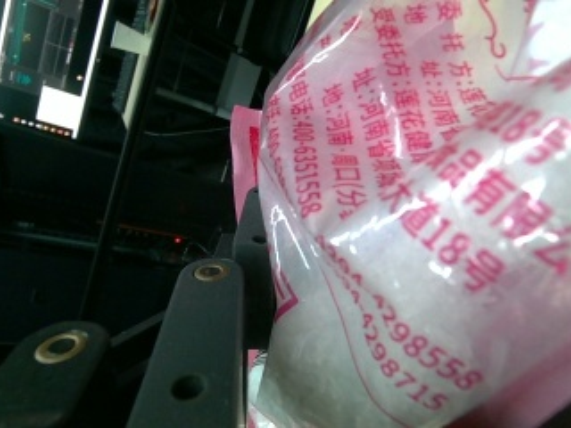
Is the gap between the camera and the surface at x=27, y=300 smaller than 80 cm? No.
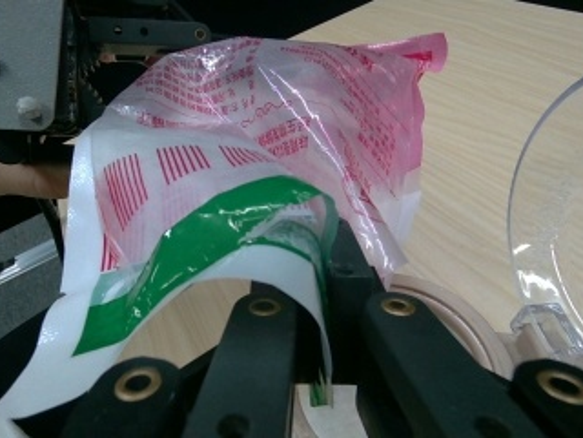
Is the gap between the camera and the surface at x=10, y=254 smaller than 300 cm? Yes.
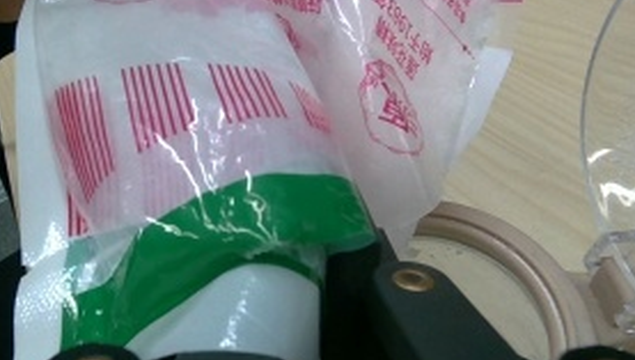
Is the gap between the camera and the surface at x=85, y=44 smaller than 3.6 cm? No.
